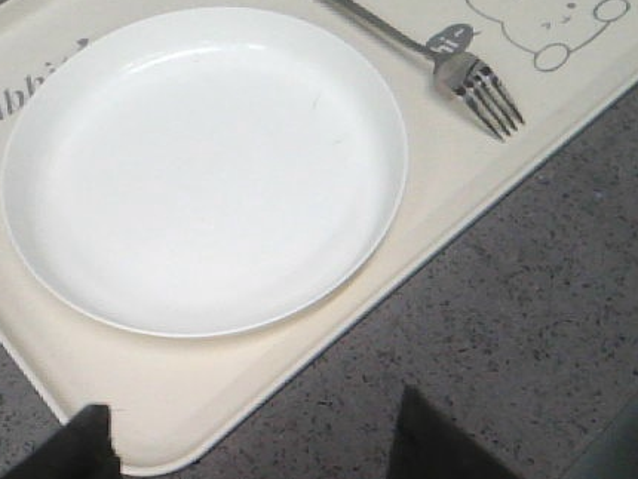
**Question:** Which side edge, left or right, could the white plate at pixel column 204, row 174 reach only after the longer sideways trip?
**Answer:** right

**Question:** Which side of the white plate at pixel column 204, row 174 do I nudge, right or left, so it ends up farther from the middle of the image?
**Answer:** right

